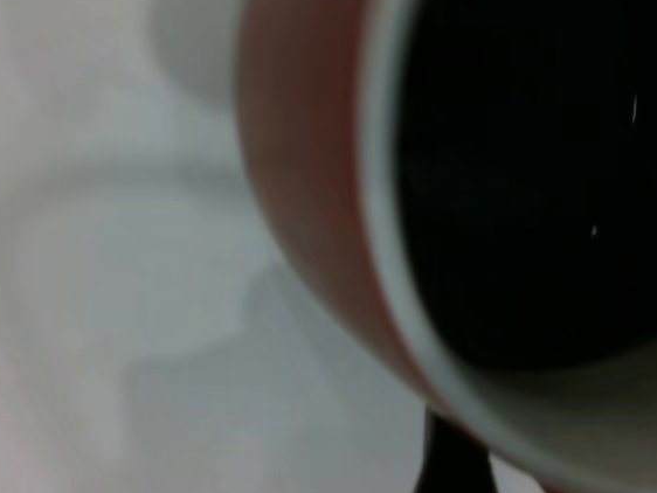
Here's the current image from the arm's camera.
the surface at (201, 108) distance from lens: 153 mm
est. distance the surface at (152, 257) to the surface at (90, 16): 52 mm
which nearer the surface at (177, 490) vs the surface at (90, 16): the surface at (90, 16)
